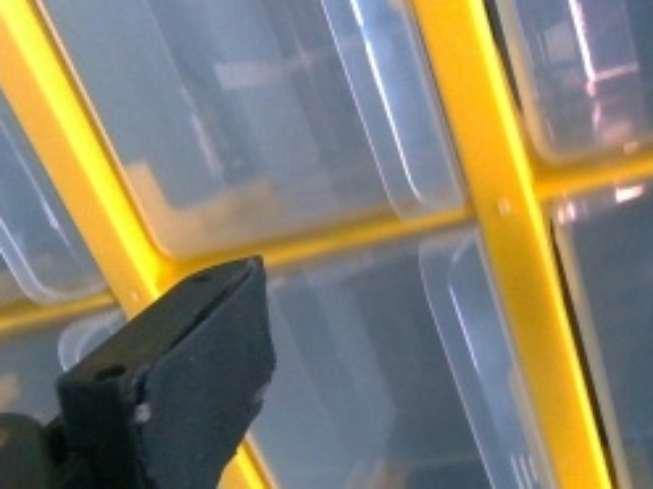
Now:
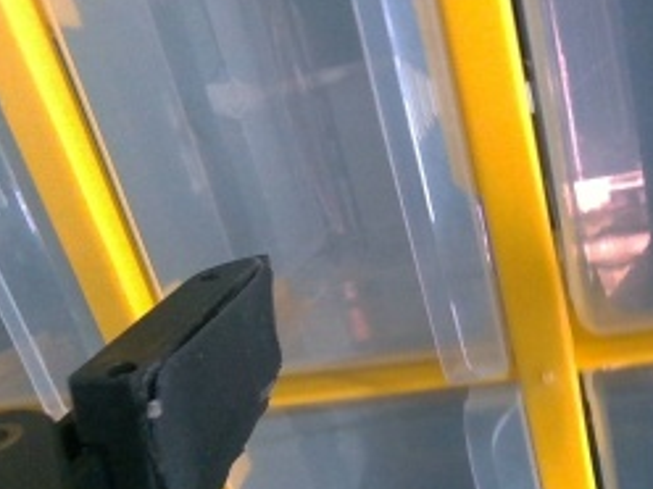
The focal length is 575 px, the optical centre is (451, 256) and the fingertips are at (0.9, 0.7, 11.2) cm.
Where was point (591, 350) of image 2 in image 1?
[551, 180]
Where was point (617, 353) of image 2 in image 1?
[580, 180]
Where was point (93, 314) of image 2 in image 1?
[72, 217]
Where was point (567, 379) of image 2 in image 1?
[526, 210]
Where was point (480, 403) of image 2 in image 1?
[438, 246]
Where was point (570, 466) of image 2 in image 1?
[538, 305]
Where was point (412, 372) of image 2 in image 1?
[370, 223]
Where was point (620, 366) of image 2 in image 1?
[583, 192]
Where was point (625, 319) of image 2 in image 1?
[586, 145]
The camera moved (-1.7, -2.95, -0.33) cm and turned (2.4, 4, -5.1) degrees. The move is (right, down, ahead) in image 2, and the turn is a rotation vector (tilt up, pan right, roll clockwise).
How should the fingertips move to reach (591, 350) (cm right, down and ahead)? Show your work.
In image 1: (551, 180)
Lens distortion: small
Without the rotation = (551, 180) rotated by (-2.4, -4, 5.1) degrees = (515, 212)
Disparity in y = 212 - 350 = -138 px
Pixels from centre = 212 - 256 = -44 px
Depth = (focal length * move down - pixels from centre * move ahead) / disparity = (575 * (-2.95) - (-44) * (-0.33)) / (-138) = (-1696.25 - 14.52) / (-138) = -1710.77 / (-138) = 12.4 cm
Right of the camera = (x - centre x) * depth / focal length = (591 - 451) * 12.4 / 575 = 3.0 cm
Down from the camera = (y - centre y) * depth / focal length = (350 - 256) * 12.4 / 575 = 2.0 cm
From the fingertips = (right, down, depth) - fingertips = (3.0, 2.0, 12.4) - (0.9, 0.7, 11.2) = (2.1, 1.3, 1.2) cm
Is that point where the fingertips would close? maybe
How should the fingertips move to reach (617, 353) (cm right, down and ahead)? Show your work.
In image 1: (580, 180)
Lens distortion: small
Without the rotation = (580, 180) rotated by (-2.4, -4, 5.1) degrees = (543, 215)
Disparity in y = 215 - 353 = -138 px
Pixels from centre = 215 - 256 = -41 px
Depth = (focal length * move down - pixels from centre * move ahead) / disparity = (575 * (-2.95) - (-41) * (-0.33)) / (-138) = (-1696.25 - 13.53) / (-138) = -1709.78 / (-138) = 12.4 cm
Right of the camera = (x - centre x) * depth / focal length = (617 - 451) * 12.4 / 575 = 3.6 cm
Down from the camera = (y - centre y) * depth / focal length = (353 - 256) * 12.4 / 575 = 2.1 cm
From the fingertips = (right, down, depth) - fingertips = (3.6, 2.1, 12.4) - (0.9, 0.7, 11.2) = (2.7, 1.4, 1.2) cm
Is that point where the fingertips would close? maybe
